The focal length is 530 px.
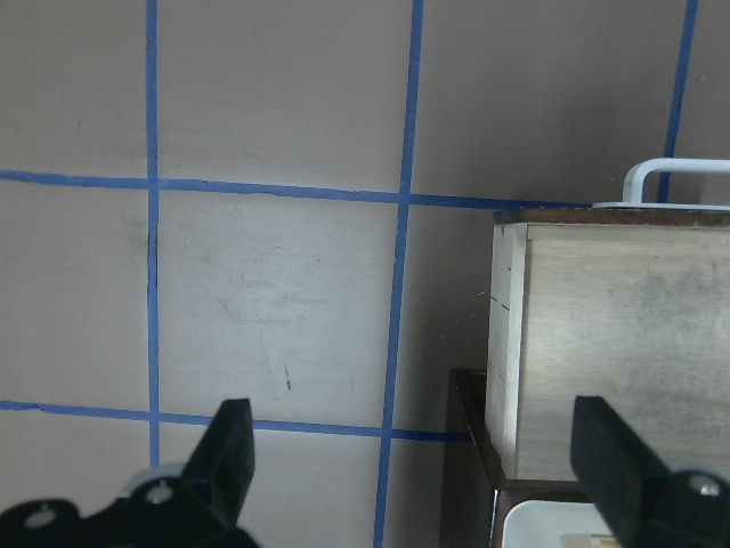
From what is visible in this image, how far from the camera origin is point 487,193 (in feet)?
1.643

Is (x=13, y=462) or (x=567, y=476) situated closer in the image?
(x=567, y=476)

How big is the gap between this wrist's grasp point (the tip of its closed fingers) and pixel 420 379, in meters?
0.382

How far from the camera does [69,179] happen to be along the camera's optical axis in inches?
20.00

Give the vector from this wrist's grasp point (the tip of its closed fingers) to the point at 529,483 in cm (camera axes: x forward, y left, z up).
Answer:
(16.4, -8.3, -9.0)

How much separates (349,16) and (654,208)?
30.9cm

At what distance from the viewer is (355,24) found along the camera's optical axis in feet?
1.568

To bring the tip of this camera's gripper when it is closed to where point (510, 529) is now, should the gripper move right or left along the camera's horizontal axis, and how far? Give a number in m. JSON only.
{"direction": "right", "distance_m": 0.068}

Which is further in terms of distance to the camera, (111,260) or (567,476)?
(111,260)

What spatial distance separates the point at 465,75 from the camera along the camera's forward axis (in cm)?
48.3

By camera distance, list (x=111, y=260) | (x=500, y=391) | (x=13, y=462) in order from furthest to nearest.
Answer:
(x=13, y=462)
(x=111, y=260)
(x=500, y=391)

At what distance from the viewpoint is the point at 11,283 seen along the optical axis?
1.729ft

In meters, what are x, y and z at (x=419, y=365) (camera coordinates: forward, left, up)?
(0.531, -0.045, -0.093)

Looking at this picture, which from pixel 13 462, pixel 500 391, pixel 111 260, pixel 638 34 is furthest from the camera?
pixel 13 462

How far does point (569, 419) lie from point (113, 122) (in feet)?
1.553

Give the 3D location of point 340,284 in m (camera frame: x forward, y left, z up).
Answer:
(0.519, 0.033, -0.012)

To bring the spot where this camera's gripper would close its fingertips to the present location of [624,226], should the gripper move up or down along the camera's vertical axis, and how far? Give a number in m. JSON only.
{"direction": "up", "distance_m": 0.066}

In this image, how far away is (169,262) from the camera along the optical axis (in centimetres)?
51.9

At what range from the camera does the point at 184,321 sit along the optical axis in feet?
1.736

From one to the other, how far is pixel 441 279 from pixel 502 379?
6.19 inches

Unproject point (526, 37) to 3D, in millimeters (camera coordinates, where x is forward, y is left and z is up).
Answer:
(476, -136, 210)

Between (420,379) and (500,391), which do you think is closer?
(500,391)

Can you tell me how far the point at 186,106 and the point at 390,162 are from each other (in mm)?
196

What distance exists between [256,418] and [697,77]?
529 millimetres

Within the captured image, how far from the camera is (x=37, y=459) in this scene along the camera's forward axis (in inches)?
21.98

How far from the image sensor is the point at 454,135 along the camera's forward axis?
1.615 ft

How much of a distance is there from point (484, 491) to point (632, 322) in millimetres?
165
